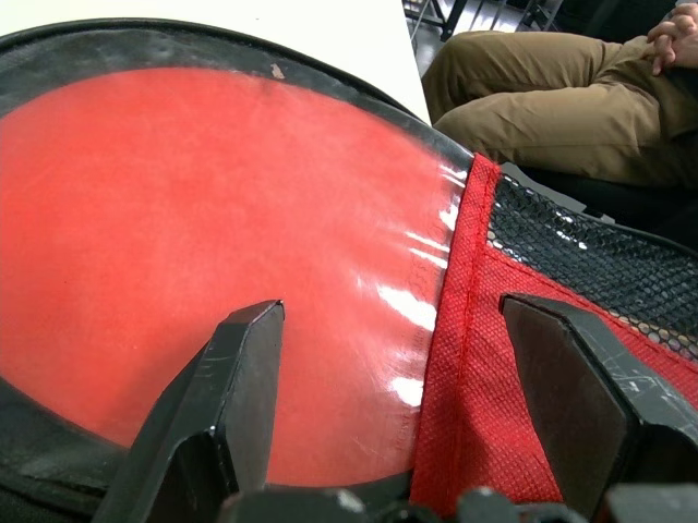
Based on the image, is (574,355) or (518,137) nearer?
(574,355)

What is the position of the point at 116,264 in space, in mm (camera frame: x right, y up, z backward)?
(-61, 1, -111)

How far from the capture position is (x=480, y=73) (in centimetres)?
85.7

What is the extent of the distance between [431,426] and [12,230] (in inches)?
4.65

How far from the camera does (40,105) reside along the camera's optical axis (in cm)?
13.2

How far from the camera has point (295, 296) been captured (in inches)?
4.78

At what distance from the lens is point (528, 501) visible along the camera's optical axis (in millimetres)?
98

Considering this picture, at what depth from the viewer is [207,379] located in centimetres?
6.8

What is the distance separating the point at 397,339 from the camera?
0.395 ft

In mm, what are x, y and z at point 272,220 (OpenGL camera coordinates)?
(-25, 16, -137)

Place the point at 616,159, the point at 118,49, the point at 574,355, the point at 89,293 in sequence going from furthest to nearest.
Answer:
1. the point at 616,159
2. the point at 118,49
3. the point at 89,293
4. the point at 574,355

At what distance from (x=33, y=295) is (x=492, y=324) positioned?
0.123 meters

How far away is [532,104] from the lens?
743 mm

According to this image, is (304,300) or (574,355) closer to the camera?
(574,355)

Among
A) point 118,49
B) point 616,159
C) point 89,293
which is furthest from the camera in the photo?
point 616,159

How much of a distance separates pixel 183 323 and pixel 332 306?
1.57 inches

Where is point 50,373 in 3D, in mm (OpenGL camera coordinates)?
(-63, -22, -89)

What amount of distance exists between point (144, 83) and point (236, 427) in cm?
14.2

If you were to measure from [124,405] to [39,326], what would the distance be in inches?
1.07

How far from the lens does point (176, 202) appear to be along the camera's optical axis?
13.0cm

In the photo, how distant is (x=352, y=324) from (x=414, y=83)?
0.194 meters

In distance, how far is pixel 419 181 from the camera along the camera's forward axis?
17.0cm

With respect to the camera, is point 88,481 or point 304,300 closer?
point 88,481
